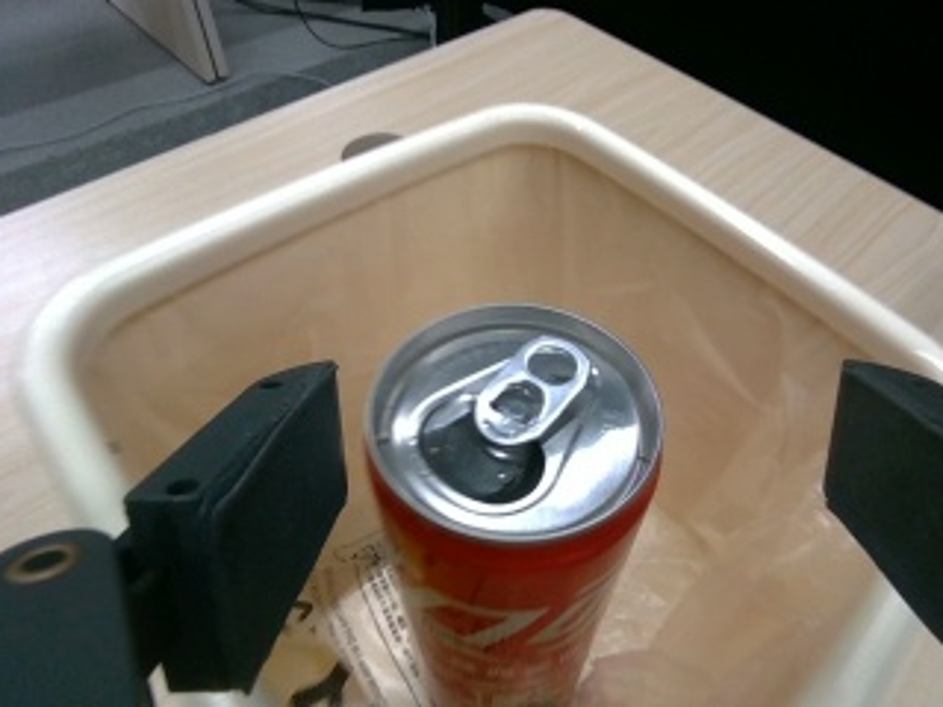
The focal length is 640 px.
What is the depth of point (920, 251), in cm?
40.3
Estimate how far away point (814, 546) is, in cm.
14.2
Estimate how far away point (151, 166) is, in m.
0.379
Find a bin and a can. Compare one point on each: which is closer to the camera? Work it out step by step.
Bin: pixel (511, 207), depth ≈ 20.9 cm
Can: pixel (514, 402), depth ≈ 12.1 cm
Compare the depths: 12.1 < 20.9
Closer: can
